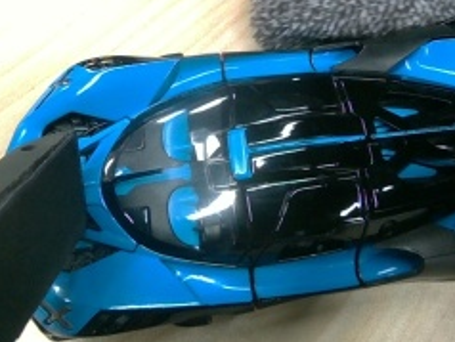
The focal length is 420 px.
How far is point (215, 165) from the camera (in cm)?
9.6
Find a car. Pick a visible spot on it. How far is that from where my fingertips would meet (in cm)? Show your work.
Where the fingertips would meet: pixel (268, 149), depth ≈ 11.4 cm
Car: pixel (276, 161), depth ≈ 9.2 cm
Forward = object depth - fingertip depth = 9.2 - 11.4 = -2.2 cm
Right of the fingertips ≈ 0.0 cm
Down from the fingertips ≈ 0.1 cm
Distance = √(forward² + right² + down²) = √((-2.2)² + 0.0² + 0.1²) = 2.2 cm
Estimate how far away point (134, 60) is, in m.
0.110
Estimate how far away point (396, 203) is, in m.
0.092
